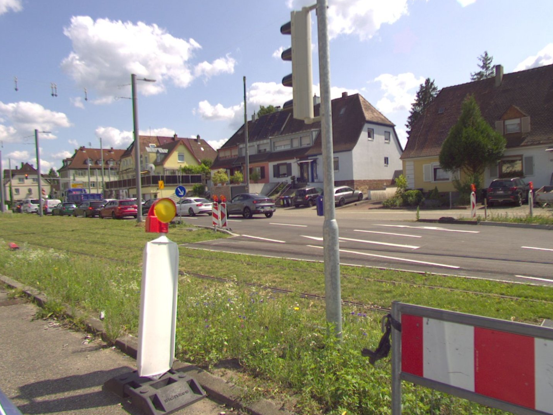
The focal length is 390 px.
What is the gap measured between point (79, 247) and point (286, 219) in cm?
1147

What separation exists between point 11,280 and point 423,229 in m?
12.2

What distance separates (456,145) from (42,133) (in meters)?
39.3

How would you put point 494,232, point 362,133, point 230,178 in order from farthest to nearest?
point 230,178, point 362,133, point 494,232

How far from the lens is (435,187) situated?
29.3 meters

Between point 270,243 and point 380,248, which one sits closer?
point 380,248

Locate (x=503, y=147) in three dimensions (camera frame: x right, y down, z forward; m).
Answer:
(14.65, -3.77, 24.09)

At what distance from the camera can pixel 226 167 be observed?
4822 centimetres

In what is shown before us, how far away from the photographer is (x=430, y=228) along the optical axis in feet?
46.6

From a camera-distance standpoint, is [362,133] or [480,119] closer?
[480,119]

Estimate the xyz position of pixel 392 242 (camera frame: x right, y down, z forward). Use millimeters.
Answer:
(3444, 993, 11296)

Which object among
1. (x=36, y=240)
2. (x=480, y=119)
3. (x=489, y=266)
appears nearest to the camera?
(x=489, y=266)

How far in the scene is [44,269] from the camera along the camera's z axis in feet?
28.5

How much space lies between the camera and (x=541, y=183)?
2414 centimetres

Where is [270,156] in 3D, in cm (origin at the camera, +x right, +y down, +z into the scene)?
(-62, -551, 4325)

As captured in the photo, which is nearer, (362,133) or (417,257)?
(417,257)

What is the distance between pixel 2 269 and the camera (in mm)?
8661

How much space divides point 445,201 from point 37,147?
39.0m

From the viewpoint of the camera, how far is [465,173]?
27.7 metres

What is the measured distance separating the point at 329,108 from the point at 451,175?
90.5ft

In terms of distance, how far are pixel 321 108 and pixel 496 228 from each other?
12.5 meters

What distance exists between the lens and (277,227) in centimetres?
1777

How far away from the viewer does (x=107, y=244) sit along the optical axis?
1511cm
